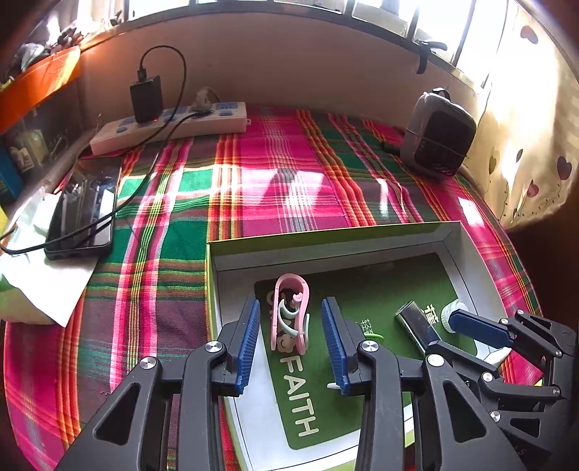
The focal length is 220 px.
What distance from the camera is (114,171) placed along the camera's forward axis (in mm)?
193

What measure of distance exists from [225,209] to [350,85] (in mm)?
369

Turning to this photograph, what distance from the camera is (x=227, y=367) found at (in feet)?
0.236

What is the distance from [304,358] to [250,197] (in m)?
0.147

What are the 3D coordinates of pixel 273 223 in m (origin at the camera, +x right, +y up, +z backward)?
(-0.013, 0.020, -0.192)

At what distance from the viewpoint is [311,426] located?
0.102m

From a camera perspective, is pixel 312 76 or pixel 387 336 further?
pixel 312 76

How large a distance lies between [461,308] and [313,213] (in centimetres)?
16.3

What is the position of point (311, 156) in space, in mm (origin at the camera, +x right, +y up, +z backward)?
(29, 115, -270)

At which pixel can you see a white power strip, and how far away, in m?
[169,125], 0.245 m

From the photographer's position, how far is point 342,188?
235mm

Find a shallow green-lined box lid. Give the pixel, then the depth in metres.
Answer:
(362, 238), 0.163 metres

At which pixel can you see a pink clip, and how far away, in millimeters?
(291,313), 132 millimeters

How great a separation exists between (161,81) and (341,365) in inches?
18.91

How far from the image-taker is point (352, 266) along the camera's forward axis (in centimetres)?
17.6

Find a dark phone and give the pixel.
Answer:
[84, 208]

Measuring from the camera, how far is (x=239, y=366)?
7.2 centimetres

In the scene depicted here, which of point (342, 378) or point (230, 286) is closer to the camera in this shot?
point (342, 378)

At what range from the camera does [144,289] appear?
13.7 centimetres

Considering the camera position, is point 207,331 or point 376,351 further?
point 207,331

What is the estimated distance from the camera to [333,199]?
0.223 meters
